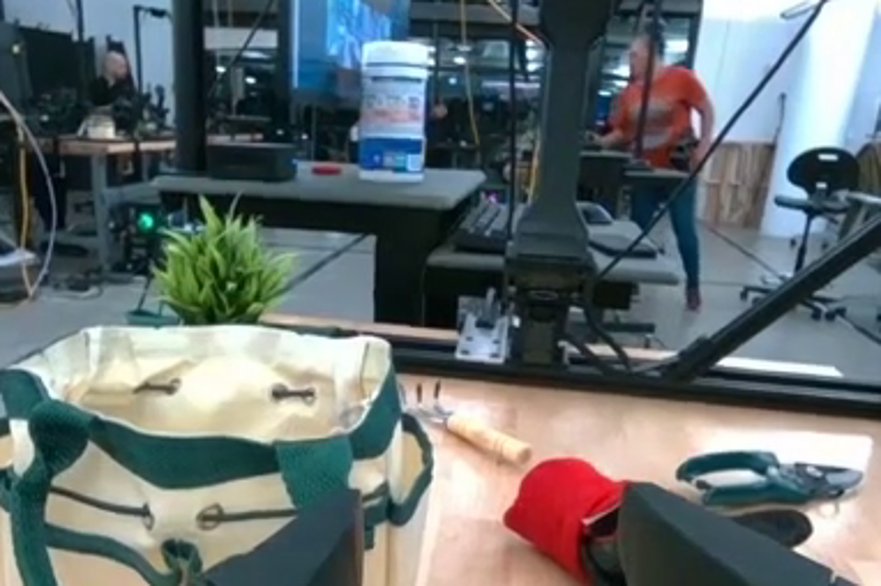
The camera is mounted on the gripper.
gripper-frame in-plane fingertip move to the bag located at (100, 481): 122 millimeters left, 67 millimeters down
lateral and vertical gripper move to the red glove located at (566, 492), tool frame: 76 millimeters right, 154 millimeters down
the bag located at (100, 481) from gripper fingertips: 195 millimeters
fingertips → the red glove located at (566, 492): 339 millimeters
